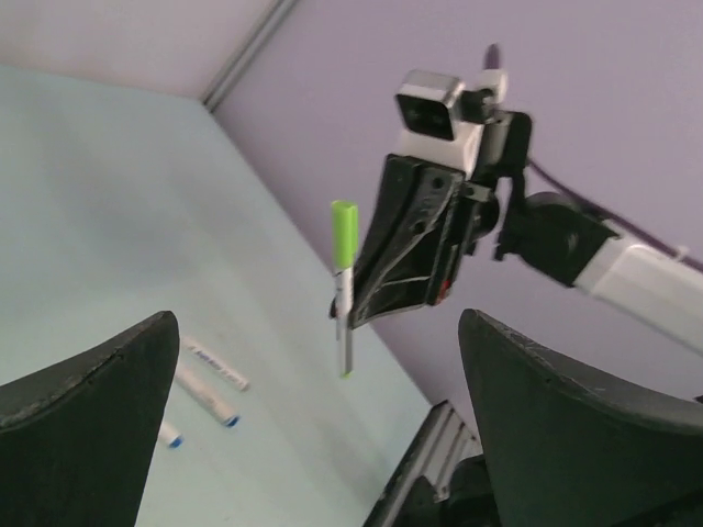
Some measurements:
**Question:** Distance of the spot at pixel (x=684, y=99) from the lens? [centimetres] Digits only.
**Answer:** 64.5

**Question:** Estimate the distance between the camera and the spot at pixel (x=309, y=93). [centimetres] Digits only.
**Answer:** 84.3

**Question:** Estimate the real-world distance between the spot at pixel (x=338, y=191) and the spot at pixel (x=548, y=134). [centimetres] Digits only.
**Answer:** 35.1

**Question:** please estimate depth for the spot at pixel (x=338, y=191)
[centimetres] Digits only.
**Answer:** 85.5

**Question:** What distance separates the spot at pixel (x=291, y=439) from the camera? [centimetres] Digits only.
**Answer:** 53.1

**Question:** From where the camera is, is the spot at pixel (x=576, y=53) the more distant one compared to the spot at pixel (x=28, y=32)? Reply YES or NO.
**Answer:** YES

**Question:** In this picture, how far from the camera is the spot at pixel (x=548, y=134)? [centimetres] Digits only.
**Answer:** 71.3

